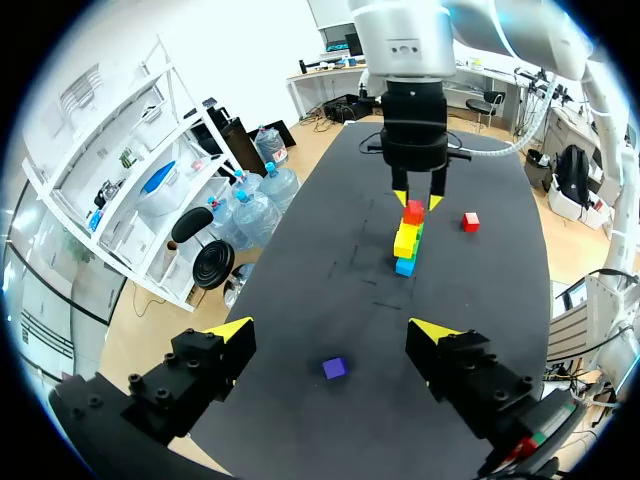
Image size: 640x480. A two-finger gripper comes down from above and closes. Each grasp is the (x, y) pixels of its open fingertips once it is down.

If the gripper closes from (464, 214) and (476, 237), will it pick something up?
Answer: Yes

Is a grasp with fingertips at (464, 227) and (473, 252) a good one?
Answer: No

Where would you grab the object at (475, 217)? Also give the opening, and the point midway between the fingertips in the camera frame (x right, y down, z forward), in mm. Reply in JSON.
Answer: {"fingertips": [[465, 212], [472, 239]], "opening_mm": 74, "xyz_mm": [304, -42, 386]}

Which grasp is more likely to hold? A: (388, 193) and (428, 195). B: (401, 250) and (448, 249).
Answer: A

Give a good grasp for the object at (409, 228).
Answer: [[383, 188], [428, 212]]

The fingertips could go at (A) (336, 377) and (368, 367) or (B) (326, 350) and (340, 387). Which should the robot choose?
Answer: B

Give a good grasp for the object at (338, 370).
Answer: [[322, 372], [352, 363]]

